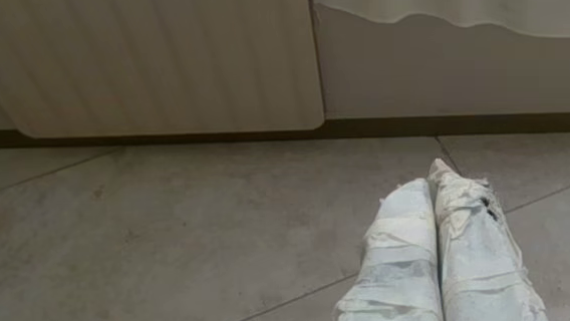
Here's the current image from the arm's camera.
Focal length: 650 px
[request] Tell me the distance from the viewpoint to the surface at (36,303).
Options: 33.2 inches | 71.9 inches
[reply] 33.2 inches
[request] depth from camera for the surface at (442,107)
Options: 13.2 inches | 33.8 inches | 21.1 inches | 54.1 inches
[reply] 33.8 inches
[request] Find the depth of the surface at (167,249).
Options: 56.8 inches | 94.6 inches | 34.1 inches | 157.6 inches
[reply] 34.1 inches
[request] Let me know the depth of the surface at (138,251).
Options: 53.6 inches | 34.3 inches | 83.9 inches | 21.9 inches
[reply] 34.3 inches
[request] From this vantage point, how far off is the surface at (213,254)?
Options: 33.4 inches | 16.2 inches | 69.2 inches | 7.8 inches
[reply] 33.4 inches
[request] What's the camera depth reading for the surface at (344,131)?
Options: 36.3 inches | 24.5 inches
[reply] 36.3 inches
